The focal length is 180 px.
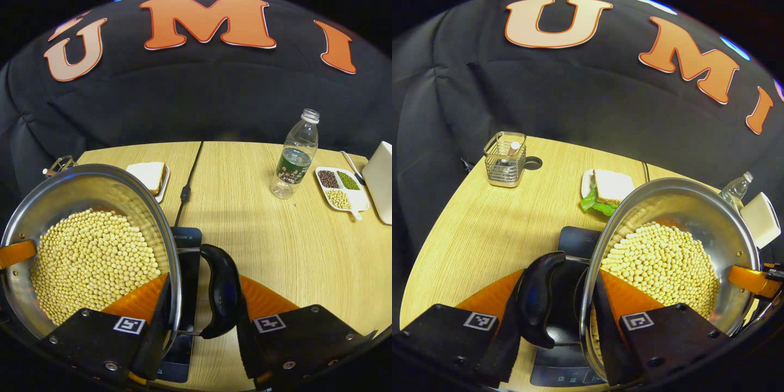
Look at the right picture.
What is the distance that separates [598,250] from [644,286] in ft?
0.33

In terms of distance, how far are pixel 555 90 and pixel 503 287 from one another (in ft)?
1.86

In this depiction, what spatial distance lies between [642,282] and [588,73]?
55.1 cm

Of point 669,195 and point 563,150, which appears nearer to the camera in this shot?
point 669,195

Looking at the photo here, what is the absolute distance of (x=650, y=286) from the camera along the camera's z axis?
0.16 metres

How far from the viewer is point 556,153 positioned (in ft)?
1.82

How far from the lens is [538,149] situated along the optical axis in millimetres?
550

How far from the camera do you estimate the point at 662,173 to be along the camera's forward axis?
2.122ft

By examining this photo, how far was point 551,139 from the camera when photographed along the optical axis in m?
0.62

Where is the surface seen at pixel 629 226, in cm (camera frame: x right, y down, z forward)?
(4.9, 3.9, 19.5)

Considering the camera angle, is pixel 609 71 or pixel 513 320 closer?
pixel 513 320

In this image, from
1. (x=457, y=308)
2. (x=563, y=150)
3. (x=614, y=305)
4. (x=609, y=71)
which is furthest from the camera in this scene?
(x=563, y=150)

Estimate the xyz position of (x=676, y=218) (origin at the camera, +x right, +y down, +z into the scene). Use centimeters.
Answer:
(12.8, 3.5, 22.3)

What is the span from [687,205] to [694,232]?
5.9cm

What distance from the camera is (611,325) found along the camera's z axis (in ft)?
0.21

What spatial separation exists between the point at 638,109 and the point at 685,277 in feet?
1.67

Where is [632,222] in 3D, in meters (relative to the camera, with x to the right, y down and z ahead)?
(0.052, 0.034, 0.195)

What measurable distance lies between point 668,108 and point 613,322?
1.910ft

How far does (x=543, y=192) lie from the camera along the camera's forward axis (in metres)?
0.42

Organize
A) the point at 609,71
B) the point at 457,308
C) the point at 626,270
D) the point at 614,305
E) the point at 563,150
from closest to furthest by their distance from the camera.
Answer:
the point at 457,308 < the point at 614,305 < the point at 626,270 < the point at 609,71 < the point at 563,150

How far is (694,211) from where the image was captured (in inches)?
8.57

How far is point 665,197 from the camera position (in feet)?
0.65

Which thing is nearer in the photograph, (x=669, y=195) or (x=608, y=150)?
(x=669, y=195)
